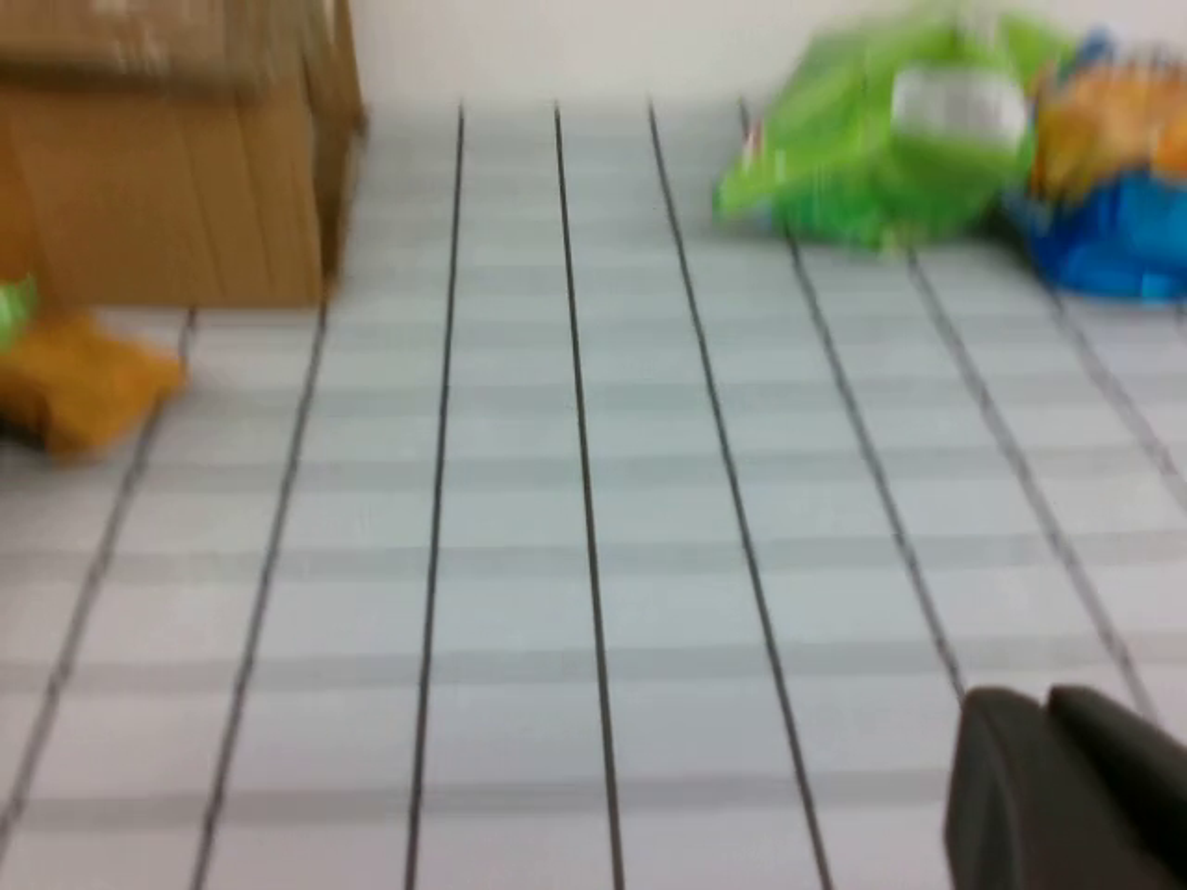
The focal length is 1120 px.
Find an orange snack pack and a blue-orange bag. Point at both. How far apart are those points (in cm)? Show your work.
Orange snack pack: at (84, 381), depth ≈ 35.6 cm
Blue-orange bag: at (1113, 167), depth ≈ 42.4 cm
Gap in the image plane ≈ 36.5 cm
Depth gap = 42.4 − 35.6 = 6.8 cm
Total distance = √(gap in the image plane² + depth gap²) = √(36.5² + 6.8²) = 37.1 cm
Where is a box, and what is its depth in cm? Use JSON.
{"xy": [167, 167], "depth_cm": 37.7}
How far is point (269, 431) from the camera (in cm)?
37.5
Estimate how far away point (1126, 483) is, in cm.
37.3
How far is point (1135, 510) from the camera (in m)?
0.363
